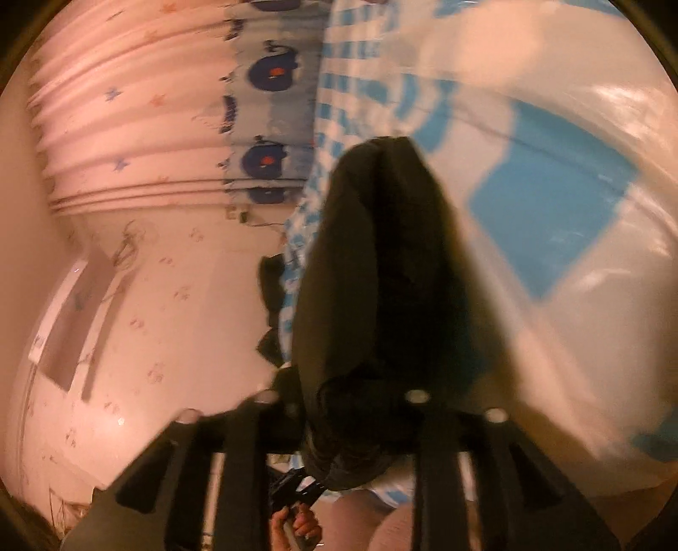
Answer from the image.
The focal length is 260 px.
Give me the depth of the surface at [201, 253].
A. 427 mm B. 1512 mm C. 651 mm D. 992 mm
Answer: B. 1512 mm
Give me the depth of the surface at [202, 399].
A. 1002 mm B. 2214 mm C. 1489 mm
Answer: A. 1002 mm
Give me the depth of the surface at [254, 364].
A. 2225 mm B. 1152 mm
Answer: B. 1152 mm
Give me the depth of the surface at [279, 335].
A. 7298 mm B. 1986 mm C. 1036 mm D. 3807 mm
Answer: C. 1036 mm
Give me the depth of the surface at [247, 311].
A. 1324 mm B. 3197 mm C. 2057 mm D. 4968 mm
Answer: A. 1324 mm
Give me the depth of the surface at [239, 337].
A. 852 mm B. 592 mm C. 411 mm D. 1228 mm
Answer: D. 1228 mm
